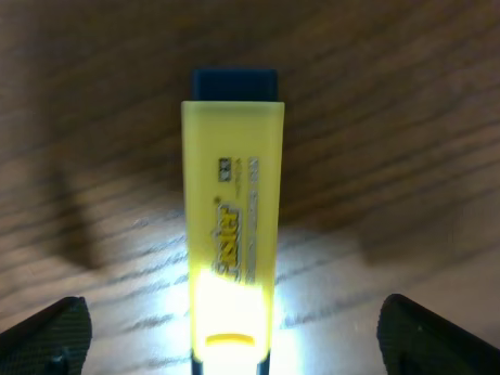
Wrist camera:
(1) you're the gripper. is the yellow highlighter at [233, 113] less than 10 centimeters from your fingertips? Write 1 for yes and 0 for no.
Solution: 1
